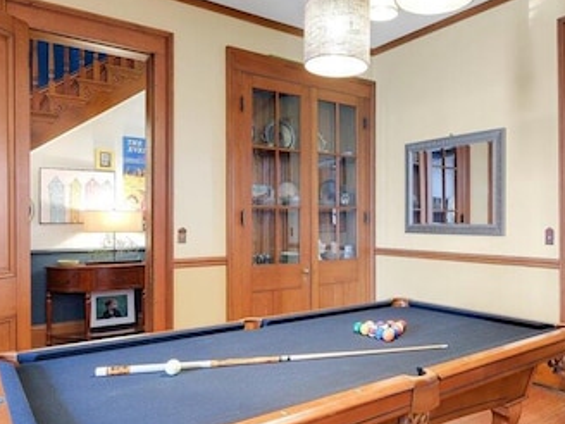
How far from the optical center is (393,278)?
4522mm

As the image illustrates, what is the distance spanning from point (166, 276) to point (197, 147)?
3.21ft

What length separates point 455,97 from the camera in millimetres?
3918

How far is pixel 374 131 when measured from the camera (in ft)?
15.5

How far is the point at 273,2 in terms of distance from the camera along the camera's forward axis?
390 cm

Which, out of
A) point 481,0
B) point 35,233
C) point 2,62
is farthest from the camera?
point 35,233

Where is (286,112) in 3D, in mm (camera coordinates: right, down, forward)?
(62, -850, 4384)

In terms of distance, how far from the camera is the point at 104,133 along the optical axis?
618cm

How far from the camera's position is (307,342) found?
2058mm

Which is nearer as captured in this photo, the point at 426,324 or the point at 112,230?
the point at 426,324

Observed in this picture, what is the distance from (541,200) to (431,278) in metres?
1.19

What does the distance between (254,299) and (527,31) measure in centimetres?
287

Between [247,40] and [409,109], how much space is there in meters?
1.50

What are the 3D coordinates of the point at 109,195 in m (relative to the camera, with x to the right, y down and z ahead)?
(-1.95, -0.18, 6.17)

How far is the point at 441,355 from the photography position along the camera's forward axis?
1.79 meters

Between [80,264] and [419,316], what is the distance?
154 inches

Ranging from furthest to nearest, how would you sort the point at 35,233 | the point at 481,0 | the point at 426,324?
the point at 35,233
the point at 481,0
the point at 426,324

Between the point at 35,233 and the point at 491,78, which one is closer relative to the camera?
the point at 491,78

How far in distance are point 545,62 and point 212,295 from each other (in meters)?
2.93

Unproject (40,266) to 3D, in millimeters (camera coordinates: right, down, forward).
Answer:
(-2440, 564, 5578)

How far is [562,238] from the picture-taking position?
3.13 m

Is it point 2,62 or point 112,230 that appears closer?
point 2,62

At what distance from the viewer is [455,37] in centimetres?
392
